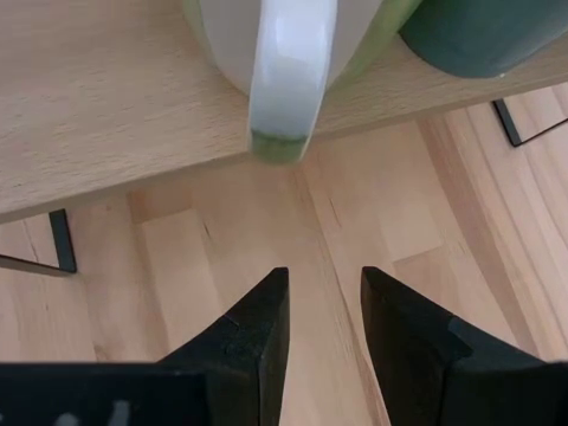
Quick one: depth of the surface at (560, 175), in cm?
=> 33.6
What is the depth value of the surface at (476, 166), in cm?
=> 33.0
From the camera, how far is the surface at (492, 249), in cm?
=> 31.5
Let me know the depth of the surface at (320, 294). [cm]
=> 29.3
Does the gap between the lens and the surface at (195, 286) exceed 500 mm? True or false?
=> False.
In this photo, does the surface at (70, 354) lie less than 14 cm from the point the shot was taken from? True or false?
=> False.
